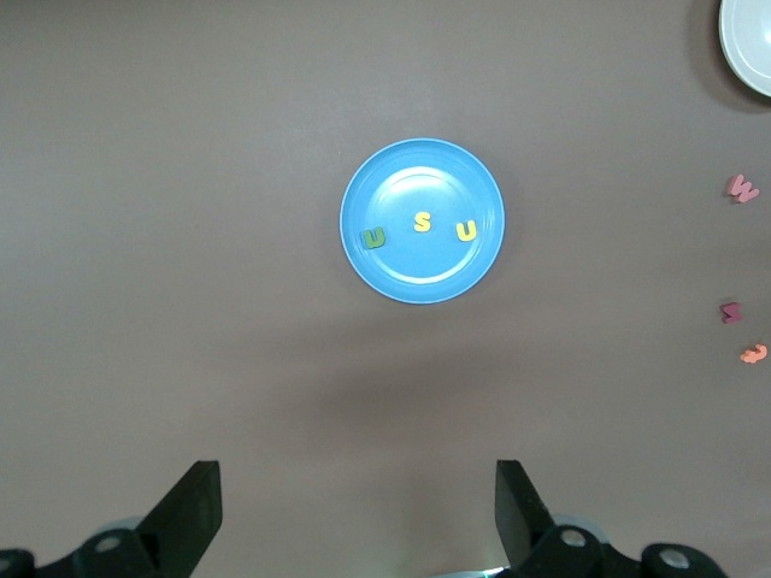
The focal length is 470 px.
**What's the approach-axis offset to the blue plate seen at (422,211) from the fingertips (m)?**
0.425 metres.

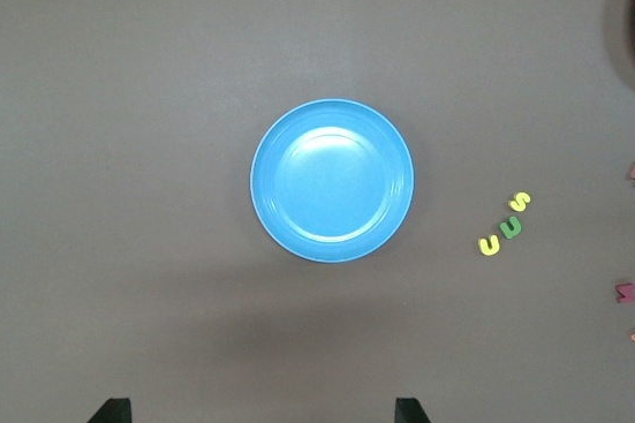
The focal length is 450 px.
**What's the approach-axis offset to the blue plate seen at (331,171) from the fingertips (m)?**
0.404 metres.

